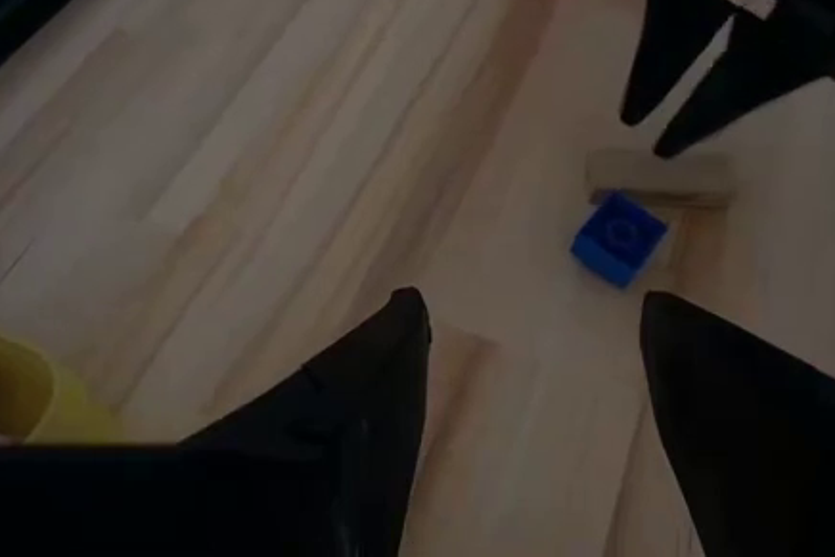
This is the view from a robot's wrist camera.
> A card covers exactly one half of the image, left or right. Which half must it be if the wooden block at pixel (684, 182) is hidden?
Right.
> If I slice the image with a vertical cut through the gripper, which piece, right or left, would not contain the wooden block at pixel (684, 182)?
Left.
